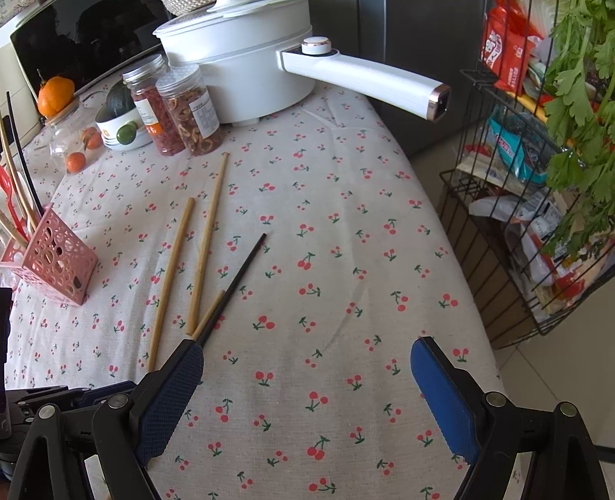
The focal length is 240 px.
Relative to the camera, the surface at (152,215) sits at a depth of 30.7 centimeters.
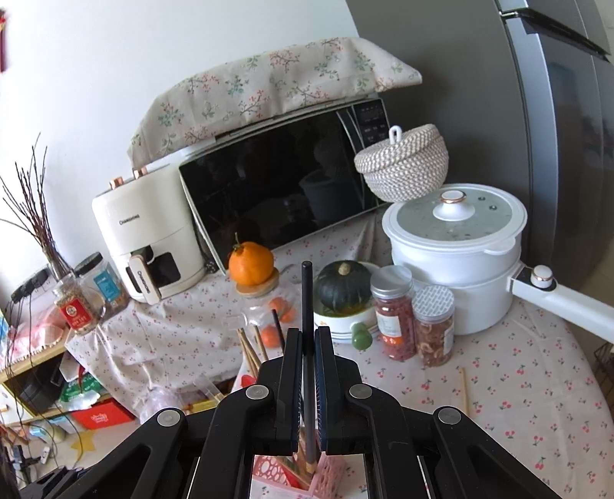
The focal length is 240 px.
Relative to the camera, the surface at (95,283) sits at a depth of 56.6 centimeters.
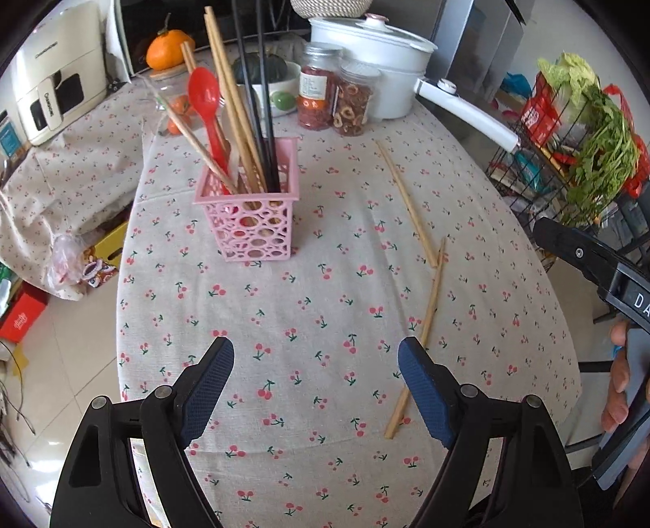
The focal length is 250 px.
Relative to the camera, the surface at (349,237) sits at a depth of 27.7 centimeters.
